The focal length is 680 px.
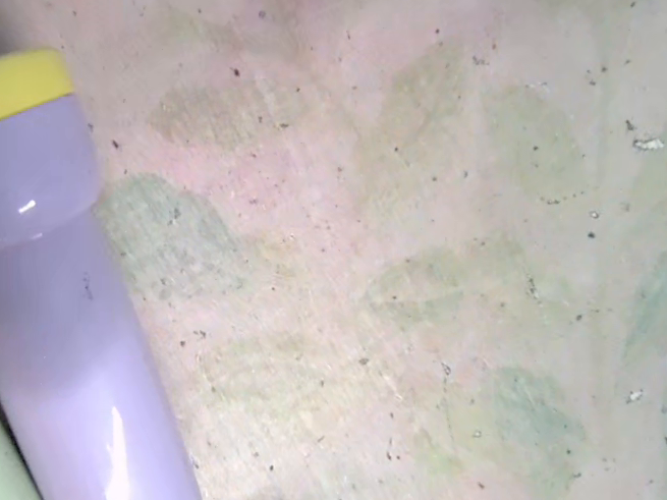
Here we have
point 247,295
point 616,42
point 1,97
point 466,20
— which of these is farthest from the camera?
point 616,42

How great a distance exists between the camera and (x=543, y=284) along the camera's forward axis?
238mm

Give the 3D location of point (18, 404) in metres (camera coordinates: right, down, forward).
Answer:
(-0.069, 0.032, 0.138)

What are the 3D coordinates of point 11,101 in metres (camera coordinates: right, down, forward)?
(-0.063, -0.027, 0.124)

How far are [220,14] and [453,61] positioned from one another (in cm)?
7.2

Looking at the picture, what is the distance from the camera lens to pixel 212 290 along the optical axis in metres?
0.19

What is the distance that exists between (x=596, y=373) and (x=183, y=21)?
0.17 meters

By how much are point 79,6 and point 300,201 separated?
0.253ft

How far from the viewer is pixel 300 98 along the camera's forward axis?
19.3 centimetres

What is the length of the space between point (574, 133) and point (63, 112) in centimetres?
16.4

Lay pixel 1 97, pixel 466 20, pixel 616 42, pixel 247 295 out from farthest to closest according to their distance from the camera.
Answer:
pixel 616 42, pixel 466 20, pixel 247 295, pixel 1 97

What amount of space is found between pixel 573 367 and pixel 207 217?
0.14 m

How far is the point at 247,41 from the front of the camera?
0.18 meters

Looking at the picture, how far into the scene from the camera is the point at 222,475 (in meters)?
0.20

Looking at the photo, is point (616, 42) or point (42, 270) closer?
point (42, 270)

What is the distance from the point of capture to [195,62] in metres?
0.18

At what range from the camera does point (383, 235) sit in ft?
0.69

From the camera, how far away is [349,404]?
212 mm

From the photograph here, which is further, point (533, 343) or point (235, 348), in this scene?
point (533, 343)

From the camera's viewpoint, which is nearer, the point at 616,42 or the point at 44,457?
the point at 44,457

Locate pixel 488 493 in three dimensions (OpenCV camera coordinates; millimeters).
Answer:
(47, 75, 239)

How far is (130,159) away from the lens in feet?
0.57

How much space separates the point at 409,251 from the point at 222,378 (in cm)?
6.7
